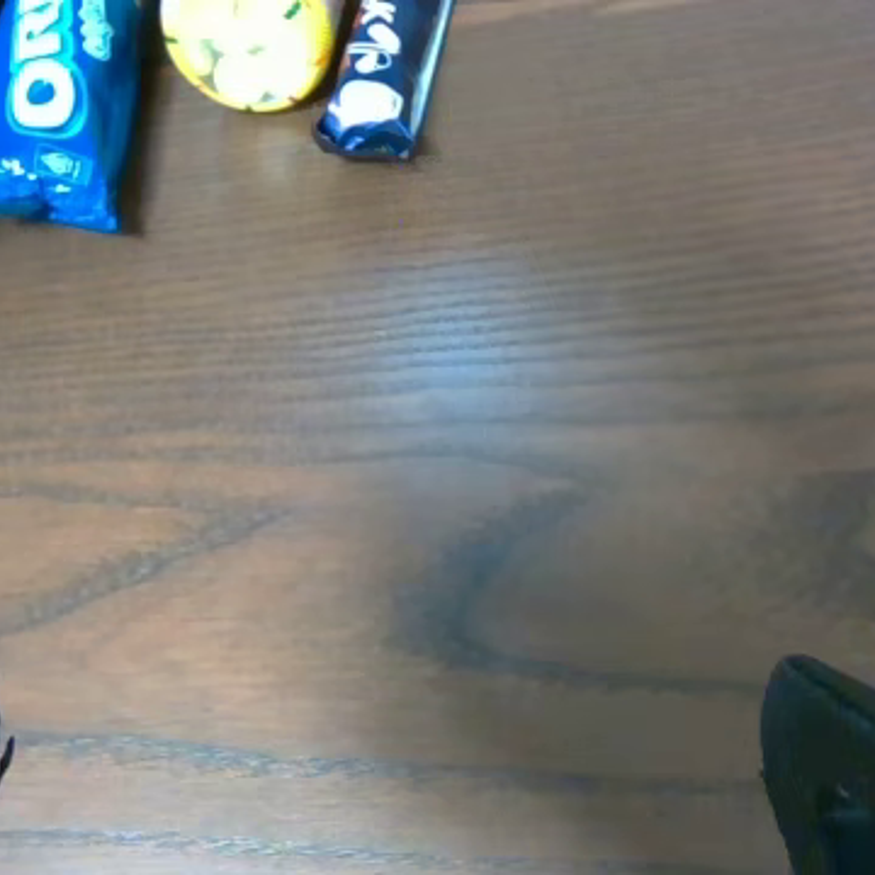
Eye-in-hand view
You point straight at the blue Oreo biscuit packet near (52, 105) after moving 0.102 m left and 0.063 m up.
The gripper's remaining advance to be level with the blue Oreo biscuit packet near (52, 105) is 0.200 m.
